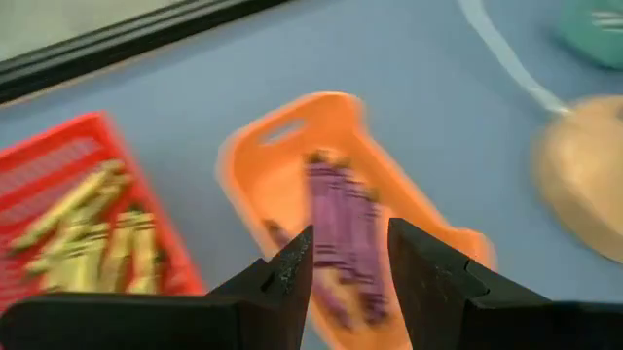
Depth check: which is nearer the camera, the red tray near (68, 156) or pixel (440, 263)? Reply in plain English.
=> Comparing the red tray near (68, 156) with pixel (440, 263), the nearer to the camera is pixel (440, 263).
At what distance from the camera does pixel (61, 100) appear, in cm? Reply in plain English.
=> Measured from the camera, pixel (61, 100) is 27.7 cm away.
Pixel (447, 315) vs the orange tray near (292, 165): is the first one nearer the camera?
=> Yes
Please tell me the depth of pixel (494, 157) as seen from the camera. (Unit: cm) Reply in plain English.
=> The estimated depth of pixel (494, 157) from the camera is 27.3 cm.
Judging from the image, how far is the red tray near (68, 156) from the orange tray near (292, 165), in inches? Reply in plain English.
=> The orange tray near (292, 165) lies at a distance from the red tray near (68, 156) of about 6.1 in.
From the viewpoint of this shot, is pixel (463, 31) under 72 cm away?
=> Yes
